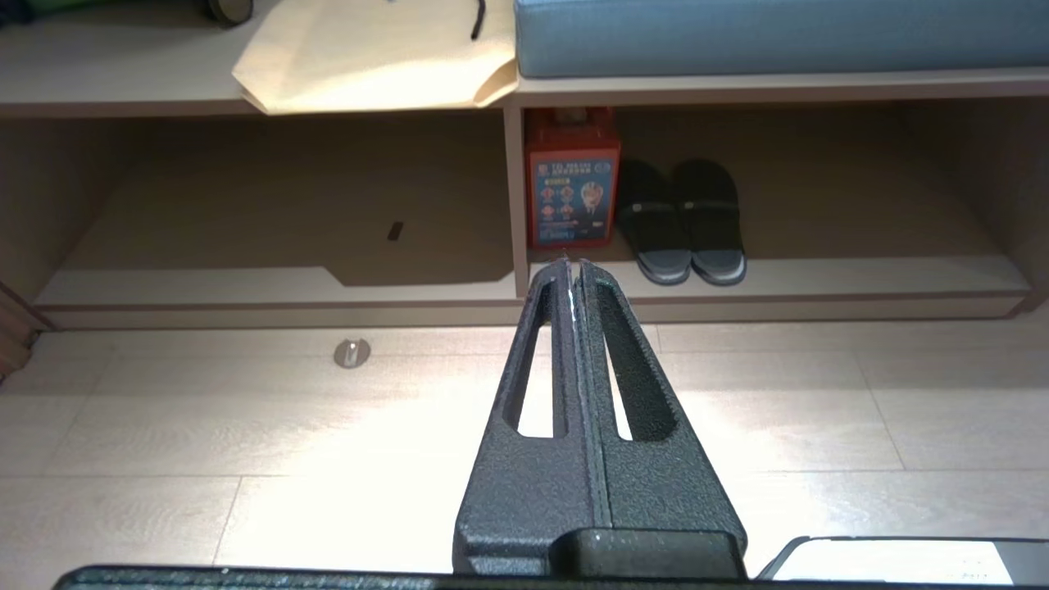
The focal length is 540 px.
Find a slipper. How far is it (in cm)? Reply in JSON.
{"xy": [646, 211], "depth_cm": 89.2}
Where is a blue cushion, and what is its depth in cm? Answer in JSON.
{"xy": [584, 38], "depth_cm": 53.7}
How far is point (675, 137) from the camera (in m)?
1.064
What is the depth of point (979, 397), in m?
0.797
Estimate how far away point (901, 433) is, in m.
0.767
